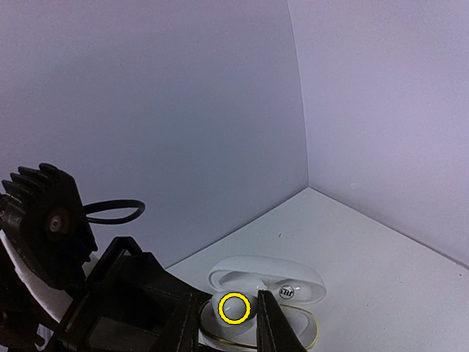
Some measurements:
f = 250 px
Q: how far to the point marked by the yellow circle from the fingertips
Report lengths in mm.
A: 9 millimetres
